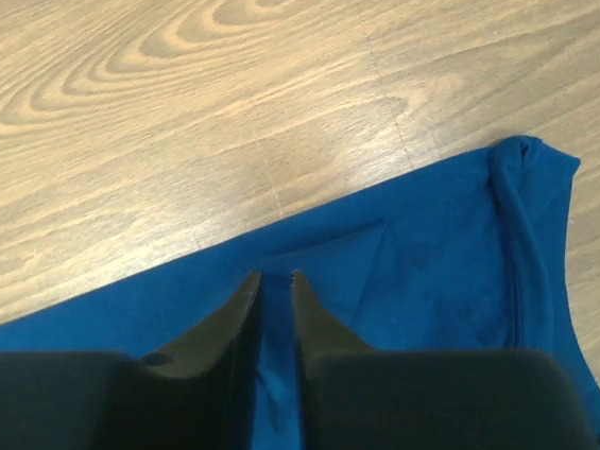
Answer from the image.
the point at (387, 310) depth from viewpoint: 8.4 inches
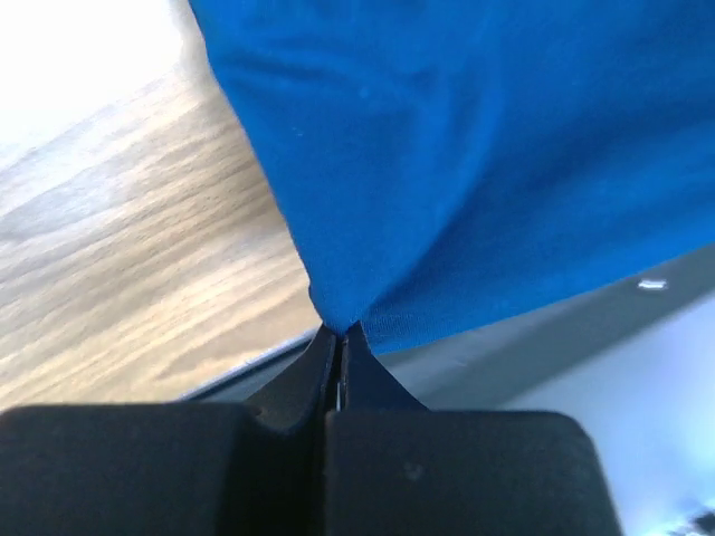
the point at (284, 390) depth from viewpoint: 3.4 inches
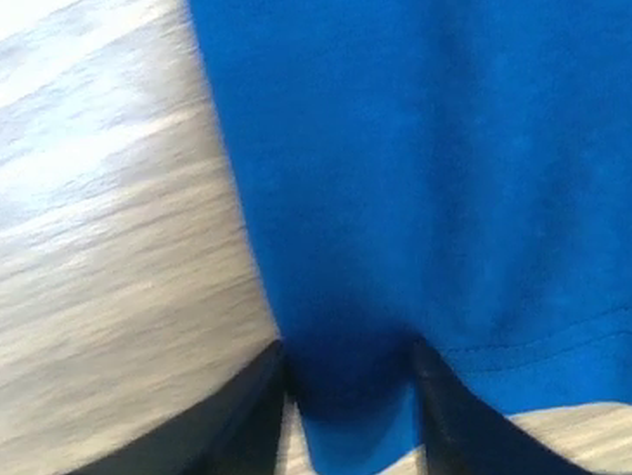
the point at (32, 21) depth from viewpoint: 4.5 inches
